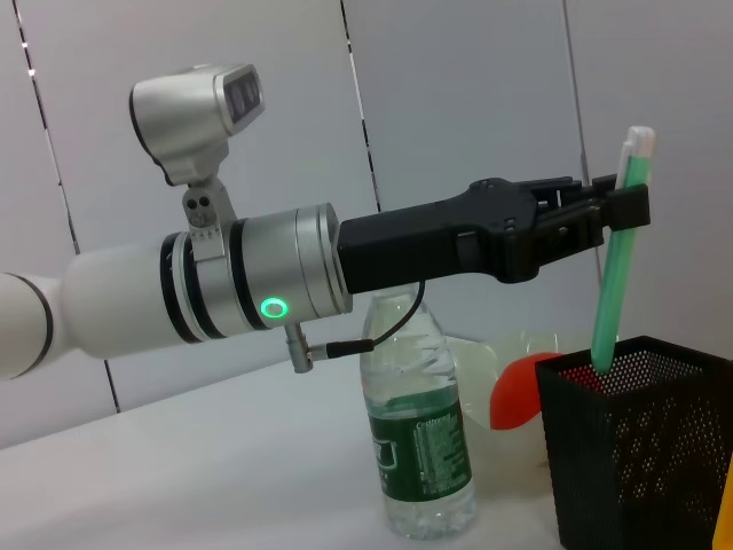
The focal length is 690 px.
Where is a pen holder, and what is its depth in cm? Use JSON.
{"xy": [639, 432], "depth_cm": 32.7}
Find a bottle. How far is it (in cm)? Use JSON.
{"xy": [408, 372], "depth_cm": 41.6}
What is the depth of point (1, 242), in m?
0.784
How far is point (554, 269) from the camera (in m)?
0.705
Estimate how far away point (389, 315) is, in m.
0.419
